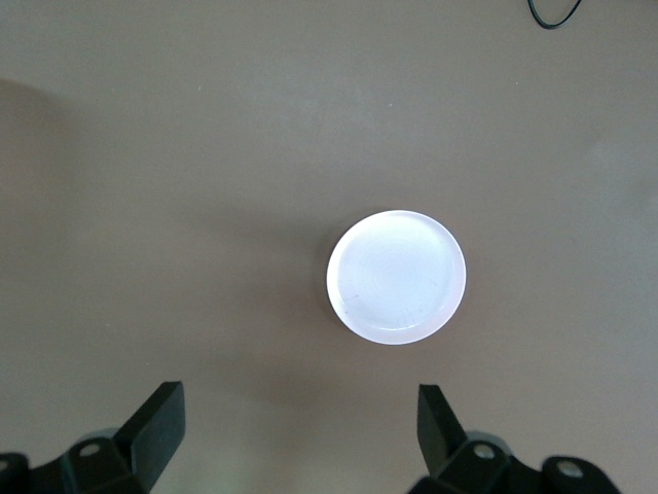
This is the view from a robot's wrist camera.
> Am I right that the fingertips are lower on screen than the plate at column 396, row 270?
yes
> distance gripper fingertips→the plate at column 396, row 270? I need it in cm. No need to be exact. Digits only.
39
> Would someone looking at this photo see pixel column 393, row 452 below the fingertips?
yes
